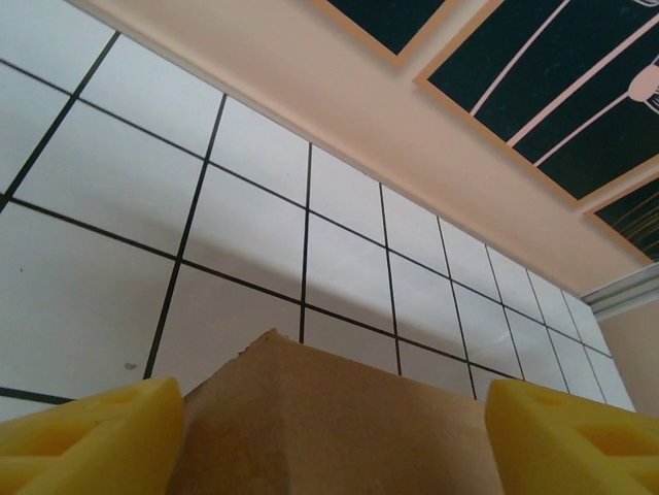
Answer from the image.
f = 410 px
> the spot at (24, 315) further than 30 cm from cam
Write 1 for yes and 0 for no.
0
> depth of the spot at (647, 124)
47.0 cm
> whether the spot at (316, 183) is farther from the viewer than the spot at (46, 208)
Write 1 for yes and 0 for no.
1
